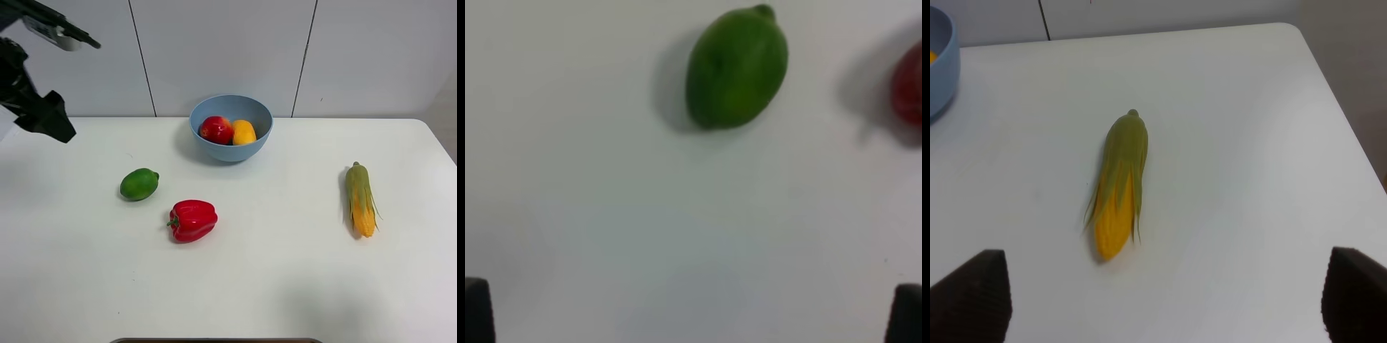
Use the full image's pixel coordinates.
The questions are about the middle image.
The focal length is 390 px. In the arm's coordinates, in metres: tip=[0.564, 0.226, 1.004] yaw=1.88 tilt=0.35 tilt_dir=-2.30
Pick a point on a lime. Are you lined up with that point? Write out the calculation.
Lime: pixel (737, 67)
Spot straight below the gripper: (717, 198)
Offset right in the picture ≈ 0.013 m
Offset up in the picture ≈ 0.101 m
Picture right, in the arm's axes = (cos(yaw), sin(yaw)) = (cos(1.88), sin(1.88)) = (-0.304, 0.953)
Picture up, in the arm's axes = (-sin(yaw), cos(yaw)) = (-0.953, -0.304)
Move = offset right × picture right + offset up × picture up = 0.013 × (-0.304, 0.953) + 0.101 × (-0.953, -0.304) = (-0.100, -0.018) m
Goal = tip + move = (0.564, 0.226) + (-0.100, -0.018) = (0.464, 0.208) m
Distance to move = √((-0.100)² + (-0.018)²) = 0.102 m
Lined up (within 0.02 m)? 0.102 ≥ 0.02, so no
